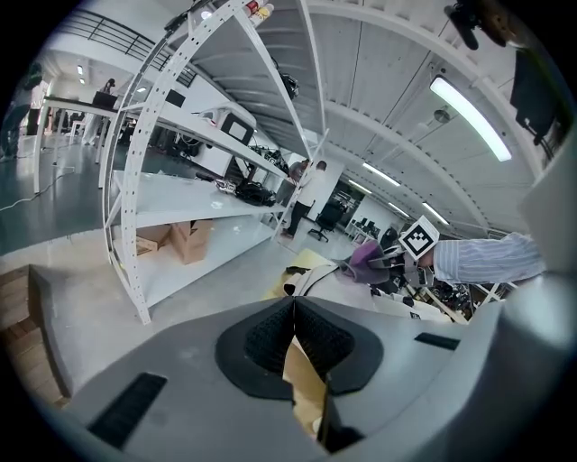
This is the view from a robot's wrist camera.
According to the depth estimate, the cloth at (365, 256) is 0.370 m from the camera.
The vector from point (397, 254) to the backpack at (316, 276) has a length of 0.210 m.
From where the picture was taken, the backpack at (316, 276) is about 0.298 m away.
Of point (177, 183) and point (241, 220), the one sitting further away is point (241, 220).
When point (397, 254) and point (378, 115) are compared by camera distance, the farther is point (378, 115).
